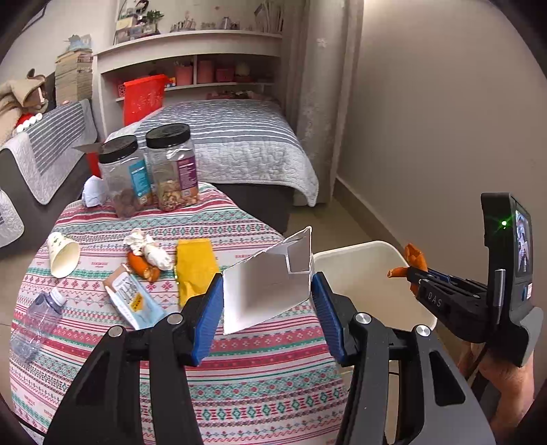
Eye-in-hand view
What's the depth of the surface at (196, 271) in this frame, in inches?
Roughly 12.0 inches.
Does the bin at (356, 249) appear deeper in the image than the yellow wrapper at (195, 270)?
Yep.
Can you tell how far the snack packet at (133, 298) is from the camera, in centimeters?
Roughly 23.9 centimeters.
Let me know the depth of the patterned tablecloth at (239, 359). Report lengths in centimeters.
Roughly 23.0 centimeters.
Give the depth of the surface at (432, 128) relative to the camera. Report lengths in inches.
Roughly 17.7 inches.
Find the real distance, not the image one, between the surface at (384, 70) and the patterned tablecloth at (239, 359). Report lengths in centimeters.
Roughly 93.4 centimeters.
